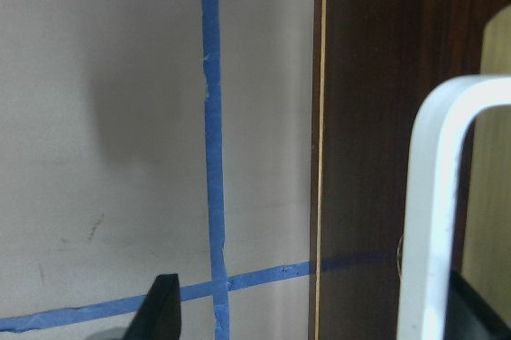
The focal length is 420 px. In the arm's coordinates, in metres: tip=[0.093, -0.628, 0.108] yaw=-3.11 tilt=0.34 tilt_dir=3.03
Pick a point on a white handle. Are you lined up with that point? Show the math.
White handle: pixel (447, 112)
Where the gripper would land: (234, 195)
Error right in the picture ≈ 0.021 m
Error up in the picture ≈ 0.069 m
Picture right, in the arm's axes = (cos(yaw), sin(yaw)) = (cos(-3.11), sin(-3.11)) = (-1.000, -0.032)
Picture up, in the arm's axes = (-sin(yaw), cos(yaw)) = (0.032, -1.000)
Move = error right · picture right + error up · picture up = 0.021 · (-1.000, -0.032) + 0.069 · (0.032, -1.000) = (-0.019, -0.070) m
Goal = tip + move = (0.093, -0.628) + (-0.019, -0.070) = (0.074, -0.698) m
Length of the move = √((-0.019)² + (-0.070)²) = 0.073 m
Lined up (within 0.02 m)? 0.073 ≥ 0.02, so no
